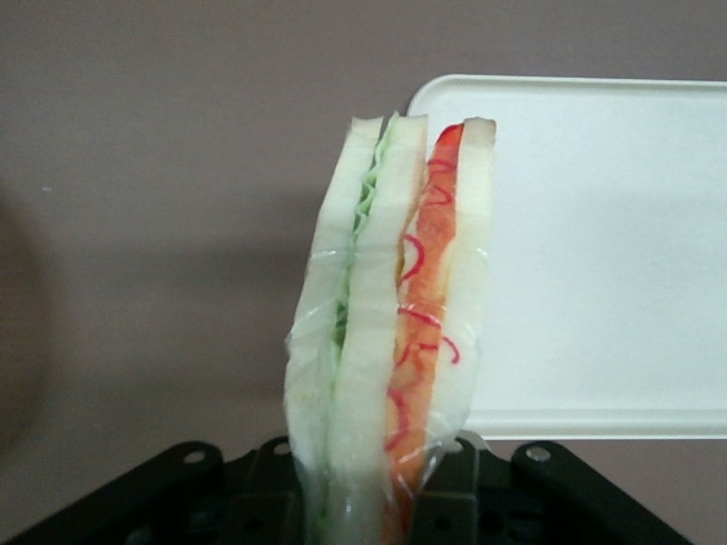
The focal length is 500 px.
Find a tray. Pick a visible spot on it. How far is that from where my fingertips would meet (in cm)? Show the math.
Where the fingertips would meet: pixel (380, 405), depth ≈ 16.3 cm
Tray: pixel (660, 290), depth ≈ 37.7 cm
Ahead = object depth − fingertip depth = 37.7 − 16.3 = 21.4 cm
Right of the fingertips ≈ 19.5 cm
Down from the fingertips ≈ -1.8 cm
Total distance = √(ahead² + right² + down²) = √(21.4² + 19.5² + (-1.8)²) = 29.0 cm
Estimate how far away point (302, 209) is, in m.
0.366
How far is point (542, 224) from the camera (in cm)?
36.9
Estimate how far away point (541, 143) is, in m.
0.363
